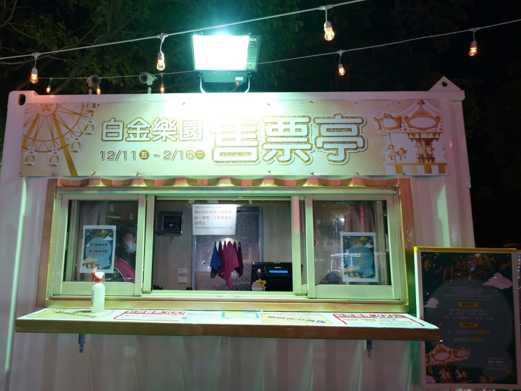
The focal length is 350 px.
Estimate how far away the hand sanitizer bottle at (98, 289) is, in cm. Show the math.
Edges: (99, 271), (97, 312)
Real span ~ 23.9 cm
Span in the image = sqrt((99 - 97)**2 + (312 - 271)**2) = 41 px
Depth = focal length * real span / span in the image = 350 * 23.9 / 41 = 204.0 cm
